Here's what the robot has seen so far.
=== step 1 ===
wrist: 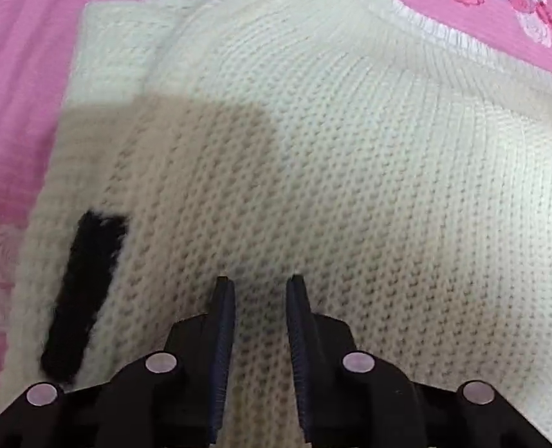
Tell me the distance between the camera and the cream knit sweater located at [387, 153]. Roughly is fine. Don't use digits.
Fourteen centimetres.

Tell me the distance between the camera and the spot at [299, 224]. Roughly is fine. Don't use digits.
Thirteen centimetres.

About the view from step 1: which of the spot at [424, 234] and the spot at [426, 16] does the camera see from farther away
The spot at [426, 16].

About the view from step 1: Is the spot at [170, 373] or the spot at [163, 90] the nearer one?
The spot at [170, 373].

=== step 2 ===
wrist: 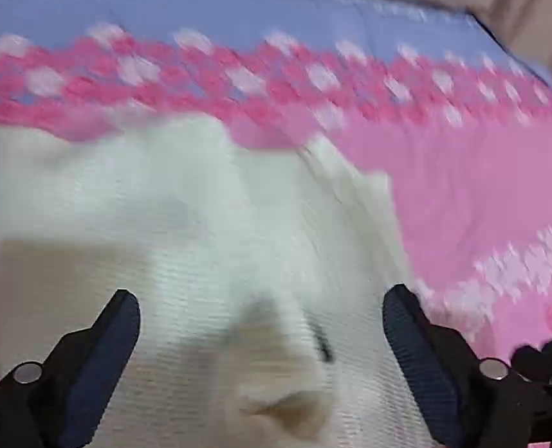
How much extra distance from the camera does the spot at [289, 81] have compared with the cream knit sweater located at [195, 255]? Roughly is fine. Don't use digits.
Seventeen centimetres.

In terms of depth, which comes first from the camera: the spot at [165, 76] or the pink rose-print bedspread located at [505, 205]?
The spot at [165, 76].

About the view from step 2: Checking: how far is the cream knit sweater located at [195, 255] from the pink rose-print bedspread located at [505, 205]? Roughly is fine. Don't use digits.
Thirty-eight centimetres.

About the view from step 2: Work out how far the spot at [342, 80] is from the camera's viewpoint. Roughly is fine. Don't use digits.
Forty-two centimetres.

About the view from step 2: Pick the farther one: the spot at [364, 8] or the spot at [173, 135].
The spot at [364, 8].

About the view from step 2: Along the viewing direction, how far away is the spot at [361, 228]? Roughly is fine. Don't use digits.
Twenty-nine centimetres.

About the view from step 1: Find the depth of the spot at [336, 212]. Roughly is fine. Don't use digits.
Thirteen centimetres.

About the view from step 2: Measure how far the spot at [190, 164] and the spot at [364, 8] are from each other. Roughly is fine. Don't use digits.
Forty-two centimetres.

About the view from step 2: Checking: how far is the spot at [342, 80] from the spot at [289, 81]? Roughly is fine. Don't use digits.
Seven centimetres.

